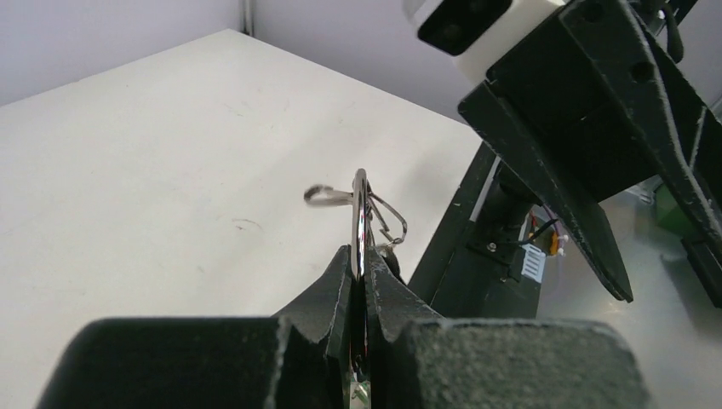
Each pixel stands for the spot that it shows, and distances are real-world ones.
the point at [656, 99] distance from the point at [312, 161]: 0.524 m
spatial distance the point at [450, 156] to the point at [63, 60]: 0.717 m
the point at [312, 161] depth (from camera): 0.630 m
range offset the point at [450, 156] behind the point at [504, 388]: 0.681 m
